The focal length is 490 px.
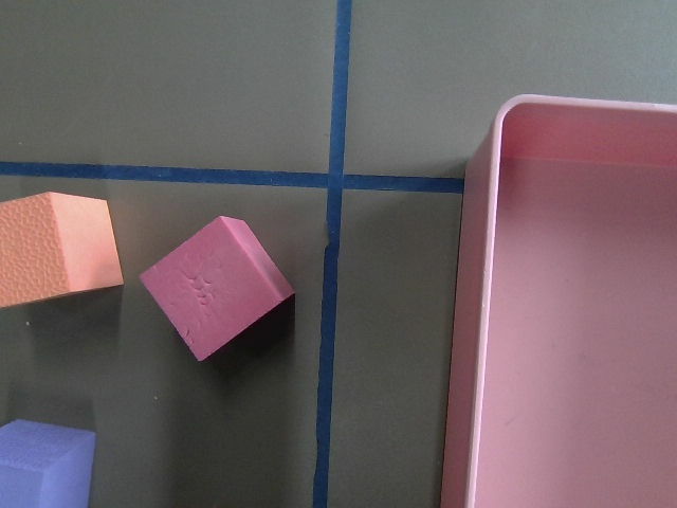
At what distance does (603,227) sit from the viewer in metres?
0.325

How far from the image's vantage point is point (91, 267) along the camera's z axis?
308mm

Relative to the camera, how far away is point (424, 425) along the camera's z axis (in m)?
0.338

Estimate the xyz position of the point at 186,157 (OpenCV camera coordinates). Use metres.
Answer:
(-0.106, -0.066, 0.340)

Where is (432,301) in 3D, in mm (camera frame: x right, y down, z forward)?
(63, 33, 335)

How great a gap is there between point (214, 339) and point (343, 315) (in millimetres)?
93

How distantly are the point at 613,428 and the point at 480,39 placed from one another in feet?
0.905

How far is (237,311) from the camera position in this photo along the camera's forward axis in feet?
0.927

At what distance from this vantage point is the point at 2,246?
0.285 m

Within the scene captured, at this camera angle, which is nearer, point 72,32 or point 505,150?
point 505,150

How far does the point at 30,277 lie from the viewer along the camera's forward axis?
11.21 inches

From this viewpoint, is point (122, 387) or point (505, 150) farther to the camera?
point (122, 387)

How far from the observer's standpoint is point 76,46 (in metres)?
0.341

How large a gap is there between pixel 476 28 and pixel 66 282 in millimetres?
305

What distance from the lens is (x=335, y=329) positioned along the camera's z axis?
13.33 inches

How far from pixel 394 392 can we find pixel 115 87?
0.941 feet

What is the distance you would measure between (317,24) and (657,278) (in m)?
0.284

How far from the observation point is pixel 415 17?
32.9cm

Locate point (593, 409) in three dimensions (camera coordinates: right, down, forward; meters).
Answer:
(0.171, 0.106, 0.329)

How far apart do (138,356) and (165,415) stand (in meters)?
0.046
